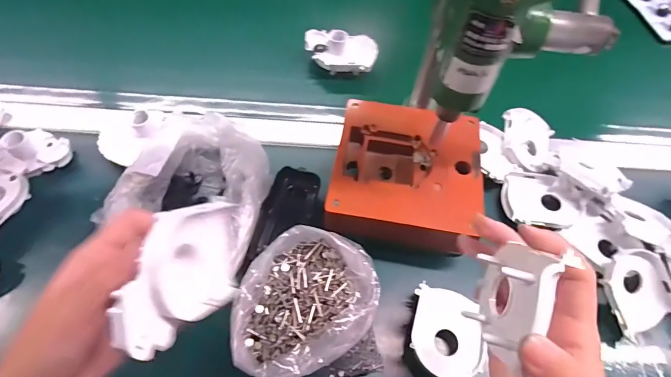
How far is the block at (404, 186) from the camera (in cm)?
40.7
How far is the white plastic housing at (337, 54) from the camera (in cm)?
54.1
